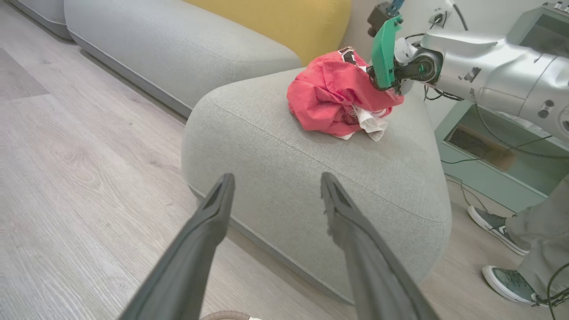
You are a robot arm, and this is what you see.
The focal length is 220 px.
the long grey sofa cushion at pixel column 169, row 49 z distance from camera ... 77.8 cm
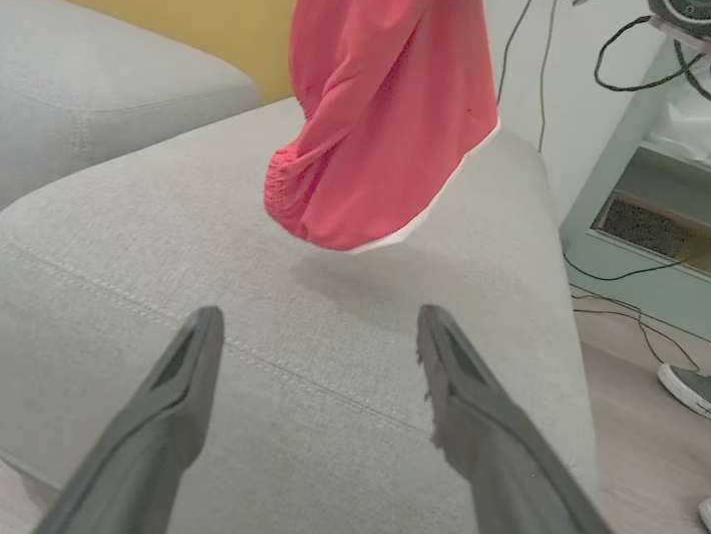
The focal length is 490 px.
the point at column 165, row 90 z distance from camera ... 78.2 cm
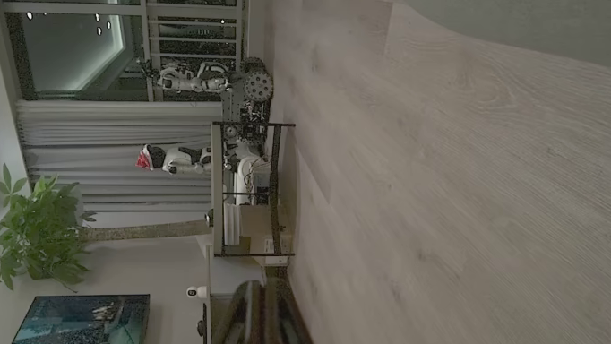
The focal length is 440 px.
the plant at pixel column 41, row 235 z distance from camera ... 296.6 cm
